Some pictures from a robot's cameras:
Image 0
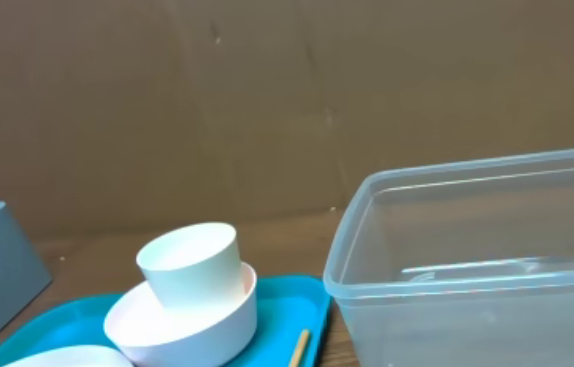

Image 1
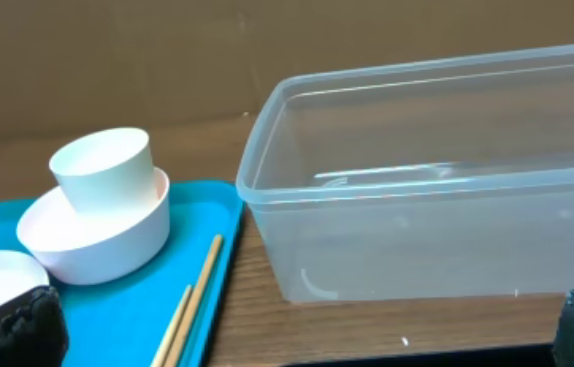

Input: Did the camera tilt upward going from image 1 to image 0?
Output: yes
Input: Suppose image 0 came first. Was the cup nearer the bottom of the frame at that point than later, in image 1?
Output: yes
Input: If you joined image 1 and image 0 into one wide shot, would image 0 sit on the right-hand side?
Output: no
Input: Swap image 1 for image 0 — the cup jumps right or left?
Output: right
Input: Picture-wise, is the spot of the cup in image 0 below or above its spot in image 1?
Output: below
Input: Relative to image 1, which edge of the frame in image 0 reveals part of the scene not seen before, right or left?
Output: left
